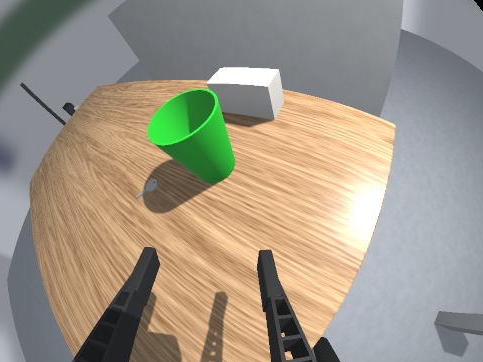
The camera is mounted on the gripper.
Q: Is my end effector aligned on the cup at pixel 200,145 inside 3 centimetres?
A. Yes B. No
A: B.
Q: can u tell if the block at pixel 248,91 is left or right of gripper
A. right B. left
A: A.
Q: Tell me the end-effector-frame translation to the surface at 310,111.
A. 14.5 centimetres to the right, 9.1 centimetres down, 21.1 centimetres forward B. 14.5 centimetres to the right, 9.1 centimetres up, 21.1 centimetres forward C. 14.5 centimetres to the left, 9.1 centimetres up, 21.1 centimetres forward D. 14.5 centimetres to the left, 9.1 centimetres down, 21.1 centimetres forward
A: B.
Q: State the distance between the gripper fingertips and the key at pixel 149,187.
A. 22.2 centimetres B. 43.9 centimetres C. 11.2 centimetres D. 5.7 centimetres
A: A.
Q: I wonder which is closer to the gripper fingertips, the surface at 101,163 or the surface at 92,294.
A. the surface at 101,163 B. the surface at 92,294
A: B.
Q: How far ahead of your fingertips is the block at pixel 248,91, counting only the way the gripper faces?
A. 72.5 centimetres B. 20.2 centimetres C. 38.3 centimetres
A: B.
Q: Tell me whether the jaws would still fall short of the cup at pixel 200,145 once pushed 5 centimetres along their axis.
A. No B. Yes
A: B.
